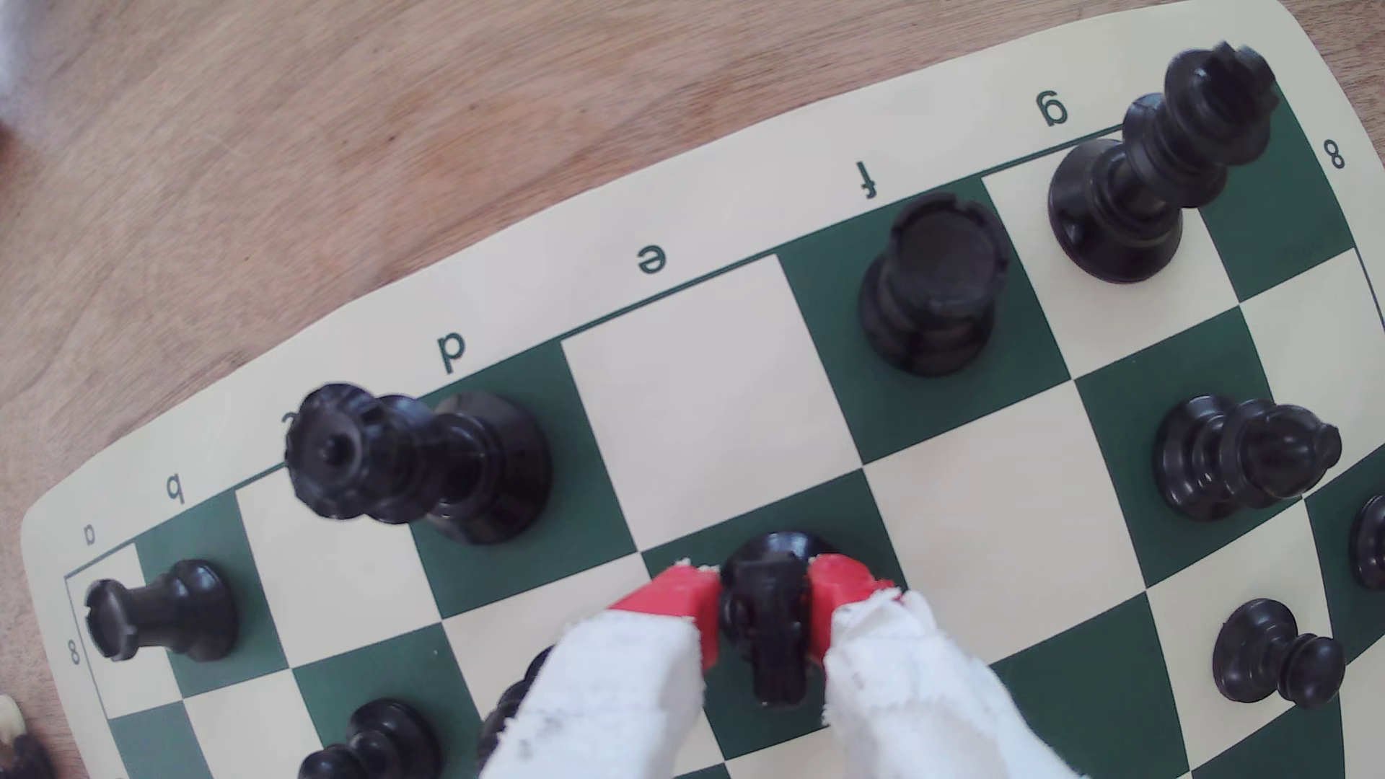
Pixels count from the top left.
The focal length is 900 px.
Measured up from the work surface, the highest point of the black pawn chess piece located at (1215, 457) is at 4.4 centimetres.
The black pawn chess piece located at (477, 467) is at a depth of 12.8 centimetres.
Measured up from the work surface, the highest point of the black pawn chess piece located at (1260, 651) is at 3.0 centimetres.
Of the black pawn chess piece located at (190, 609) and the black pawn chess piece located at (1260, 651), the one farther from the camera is the black pawn chess piece located at (190, 609).
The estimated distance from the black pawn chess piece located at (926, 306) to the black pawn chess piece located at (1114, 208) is 4.2 centimetres.
